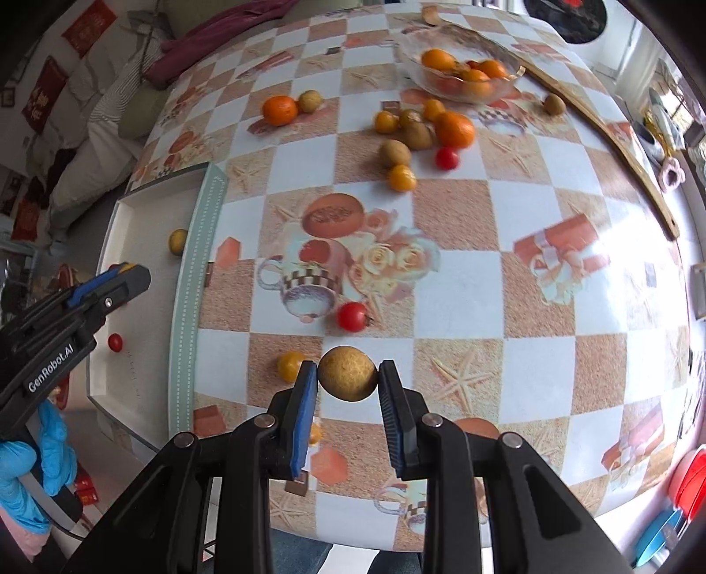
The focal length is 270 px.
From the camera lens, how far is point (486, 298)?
0.17 metres

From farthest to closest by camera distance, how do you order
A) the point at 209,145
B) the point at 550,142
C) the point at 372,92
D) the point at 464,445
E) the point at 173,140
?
the point at 173,140
the point at 209,145
the point at 372,92
the point at 550,142
the point at 464,445

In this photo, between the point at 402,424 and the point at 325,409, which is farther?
the point at 325,409

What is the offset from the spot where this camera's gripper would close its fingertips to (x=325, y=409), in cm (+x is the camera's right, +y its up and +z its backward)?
(-1.6, -4.4, -6.2)

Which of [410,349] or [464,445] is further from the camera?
[410,349]

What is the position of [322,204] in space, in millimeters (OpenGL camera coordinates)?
(-20, 81, -219)

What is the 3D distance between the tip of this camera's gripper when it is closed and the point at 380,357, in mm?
63

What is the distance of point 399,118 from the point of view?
0.20 metres

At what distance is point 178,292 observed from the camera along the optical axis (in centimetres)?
20.0

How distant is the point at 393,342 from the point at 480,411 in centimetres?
8.1

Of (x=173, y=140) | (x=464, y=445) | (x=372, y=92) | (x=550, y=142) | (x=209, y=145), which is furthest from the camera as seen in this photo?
(x=173, y=140)

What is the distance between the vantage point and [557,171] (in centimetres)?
17.1

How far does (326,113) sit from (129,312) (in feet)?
1.08

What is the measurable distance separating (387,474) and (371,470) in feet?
0.04

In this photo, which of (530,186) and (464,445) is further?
(530,186)

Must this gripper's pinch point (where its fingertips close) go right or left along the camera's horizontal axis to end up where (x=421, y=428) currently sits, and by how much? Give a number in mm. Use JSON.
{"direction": "right", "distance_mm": 21}

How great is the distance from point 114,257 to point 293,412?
0.39 meters

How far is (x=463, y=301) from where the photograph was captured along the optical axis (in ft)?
0.59

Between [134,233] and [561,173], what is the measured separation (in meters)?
0.51

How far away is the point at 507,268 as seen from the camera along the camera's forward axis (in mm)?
174

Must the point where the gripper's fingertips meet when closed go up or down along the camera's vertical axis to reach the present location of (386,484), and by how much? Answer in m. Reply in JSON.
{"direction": "down", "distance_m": 0.098}

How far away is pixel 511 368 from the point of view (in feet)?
0.54

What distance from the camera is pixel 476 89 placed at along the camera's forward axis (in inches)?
6.51

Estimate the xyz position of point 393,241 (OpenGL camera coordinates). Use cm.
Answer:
(3.6, 4.5, -19.9)

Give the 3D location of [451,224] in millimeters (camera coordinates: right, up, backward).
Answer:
(80, 59, -190)

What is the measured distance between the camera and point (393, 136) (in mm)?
213
